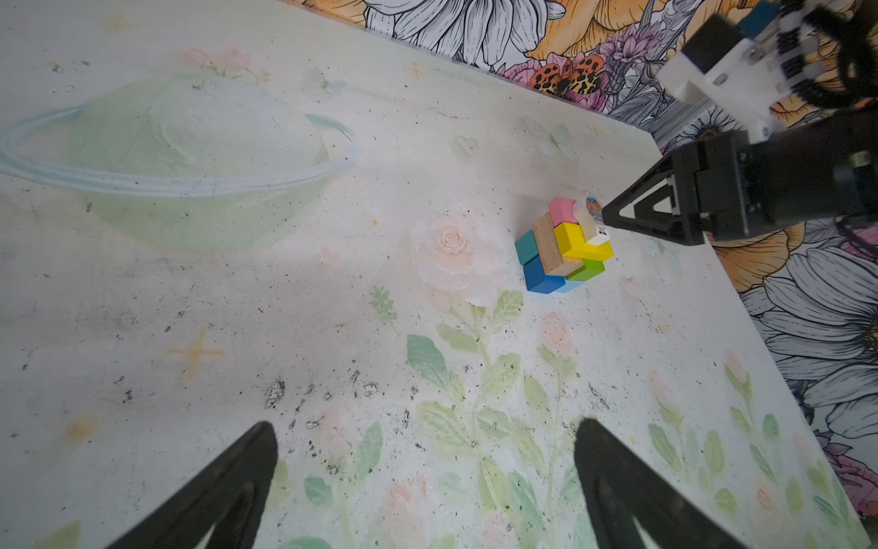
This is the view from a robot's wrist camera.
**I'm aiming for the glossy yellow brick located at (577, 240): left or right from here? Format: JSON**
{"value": "right"}

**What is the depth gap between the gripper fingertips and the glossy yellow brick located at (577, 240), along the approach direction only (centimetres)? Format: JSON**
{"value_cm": 22.5}

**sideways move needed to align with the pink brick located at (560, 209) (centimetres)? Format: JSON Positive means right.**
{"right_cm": 14.4}

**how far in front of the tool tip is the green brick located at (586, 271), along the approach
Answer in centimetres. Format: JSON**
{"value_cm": 23.0}

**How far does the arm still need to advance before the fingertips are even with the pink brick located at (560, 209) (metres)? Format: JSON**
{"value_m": 0.251}

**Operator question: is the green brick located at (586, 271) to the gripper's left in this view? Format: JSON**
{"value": false}

